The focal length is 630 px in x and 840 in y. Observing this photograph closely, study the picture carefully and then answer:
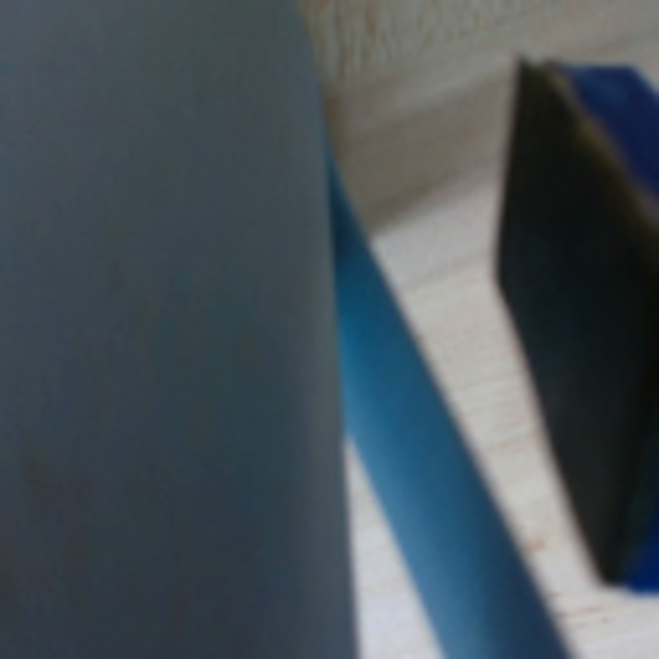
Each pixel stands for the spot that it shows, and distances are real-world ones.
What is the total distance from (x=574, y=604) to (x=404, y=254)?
0.350 ft

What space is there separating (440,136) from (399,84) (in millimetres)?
11

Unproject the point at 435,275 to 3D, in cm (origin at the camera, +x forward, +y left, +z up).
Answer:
(13.0, -2.1, 0.8)

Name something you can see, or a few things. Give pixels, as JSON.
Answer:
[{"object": "blue cup", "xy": [399, 414]}]

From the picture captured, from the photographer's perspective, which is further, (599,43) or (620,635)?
(620,635)

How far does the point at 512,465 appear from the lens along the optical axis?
0.513 feet

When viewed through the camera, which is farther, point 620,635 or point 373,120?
point 620,635

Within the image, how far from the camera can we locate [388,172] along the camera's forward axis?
0.389 feet

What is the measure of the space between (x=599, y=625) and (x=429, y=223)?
12.1 cm

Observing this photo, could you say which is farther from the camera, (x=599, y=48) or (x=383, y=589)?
(x=383, y=589)

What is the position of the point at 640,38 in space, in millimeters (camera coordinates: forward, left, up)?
(111, -54, 37)

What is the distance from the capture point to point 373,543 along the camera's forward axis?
0.541 feet

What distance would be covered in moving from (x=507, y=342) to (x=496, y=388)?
10mm

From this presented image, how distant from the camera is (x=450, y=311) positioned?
0.440ft

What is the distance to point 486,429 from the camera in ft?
0.493

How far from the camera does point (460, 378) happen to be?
0.467 ft

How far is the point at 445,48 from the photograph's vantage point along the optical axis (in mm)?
109

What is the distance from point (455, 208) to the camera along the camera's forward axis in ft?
0.402
